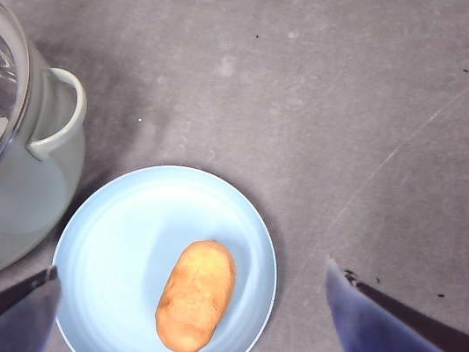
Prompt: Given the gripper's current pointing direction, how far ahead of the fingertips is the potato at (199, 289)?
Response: 0.15 m

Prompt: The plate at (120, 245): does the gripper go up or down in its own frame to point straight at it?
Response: down

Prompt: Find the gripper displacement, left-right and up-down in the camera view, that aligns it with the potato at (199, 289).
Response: right 0.00 m, down 0.10 m

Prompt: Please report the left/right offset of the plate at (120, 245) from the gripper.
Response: left 0.07 m

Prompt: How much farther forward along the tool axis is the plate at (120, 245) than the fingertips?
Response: 0.23 m

